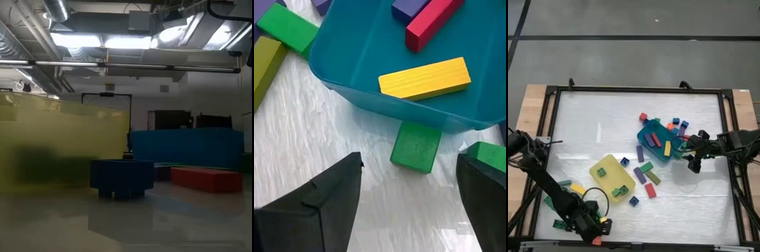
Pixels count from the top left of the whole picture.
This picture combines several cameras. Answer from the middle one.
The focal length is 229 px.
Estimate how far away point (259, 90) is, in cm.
20.2
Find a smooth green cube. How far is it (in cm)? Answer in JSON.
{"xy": [417, 146], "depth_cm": 16.6}
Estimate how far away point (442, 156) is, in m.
0.186
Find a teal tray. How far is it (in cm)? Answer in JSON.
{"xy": [367, 56], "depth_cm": 21.3}
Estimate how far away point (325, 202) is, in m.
0.061
